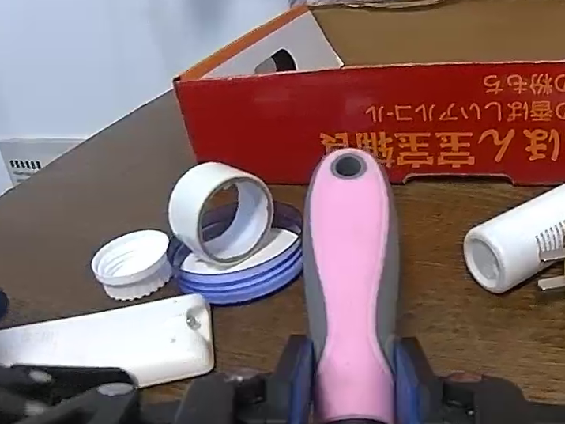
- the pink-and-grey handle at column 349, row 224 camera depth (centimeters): 16.3
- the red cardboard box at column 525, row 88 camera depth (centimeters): 28.1
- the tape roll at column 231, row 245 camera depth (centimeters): 26.8
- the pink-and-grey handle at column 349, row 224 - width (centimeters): 2.5
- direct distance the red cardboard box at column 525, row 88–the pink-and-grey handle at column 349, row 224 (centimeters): 16.0
